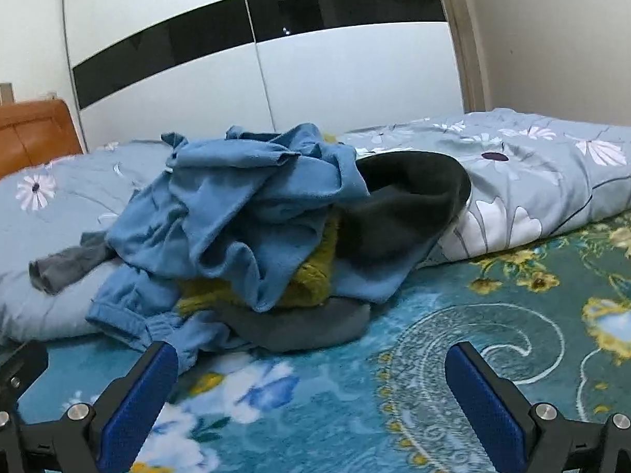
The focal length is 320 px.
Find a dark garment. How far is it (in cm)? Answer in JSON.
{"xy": [341, 320], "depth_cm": 22.8}
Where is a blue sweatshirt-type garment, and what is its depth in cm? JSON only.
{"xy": [226, 213], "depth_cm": 21.7}
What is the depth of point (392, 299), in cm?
27.4
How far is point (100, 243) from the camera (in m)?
0.382
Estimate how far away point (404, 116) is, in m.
1.456
